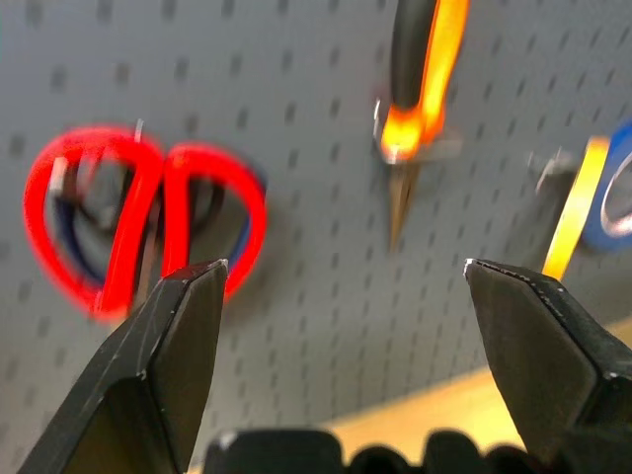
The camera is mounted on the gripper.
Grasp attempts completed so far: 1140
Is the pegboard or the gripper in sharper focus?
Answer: The gripper is in sharper focus, while the pegboard looks blurred.
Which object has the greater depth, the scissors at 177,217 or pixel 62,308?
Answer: pixel 62,308
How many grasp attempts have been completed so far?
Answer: 1140 grasp attempts
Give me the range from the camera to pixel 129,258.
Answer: about 156 mm
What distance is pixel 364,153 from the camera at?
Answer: about 219 mm
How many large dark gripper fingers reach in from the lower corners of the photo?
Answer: Two fingers
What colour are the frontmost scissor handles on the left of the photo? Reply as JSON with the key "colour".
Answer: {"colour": "red"}
